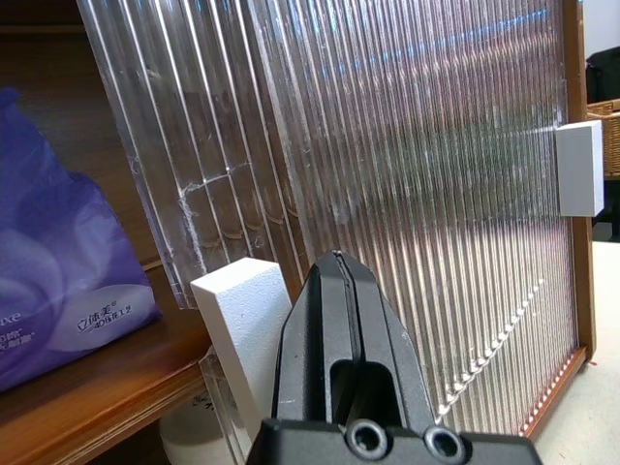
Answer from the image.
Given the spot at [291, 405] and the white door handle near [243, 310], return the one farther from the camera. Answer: The white door handle near [243, 310]
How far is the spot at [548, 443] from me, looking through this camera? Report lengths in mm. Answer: 230 mm
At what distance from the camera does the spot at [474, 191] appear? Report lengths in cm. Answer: 16.9 cm
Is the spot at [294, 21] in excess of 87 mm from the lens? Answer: Yes
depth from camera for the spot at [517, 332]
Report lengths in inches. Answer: 7.9 in
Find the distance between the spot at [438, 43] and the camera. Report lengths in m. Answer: 0.150 m
